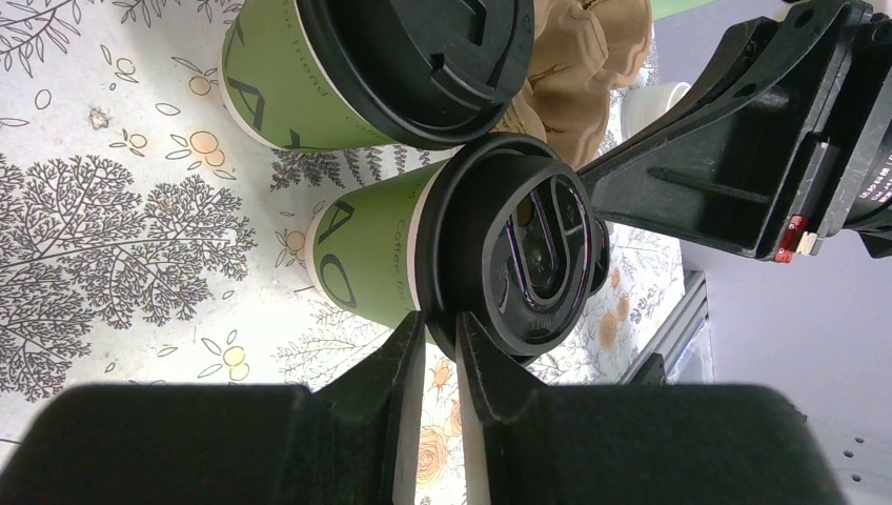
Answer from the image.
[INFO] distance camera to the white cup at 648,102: 18.5 inches
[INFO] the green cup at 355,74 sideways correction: 0.9 inches to the left
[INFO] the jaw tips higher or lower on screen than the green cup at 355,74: lower
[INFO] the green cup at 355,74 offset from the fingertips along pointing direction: 1.4 inches
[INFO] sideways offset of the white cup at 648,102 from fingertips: 8.3 inches to the right
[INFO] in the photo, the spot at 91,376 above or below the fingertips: below
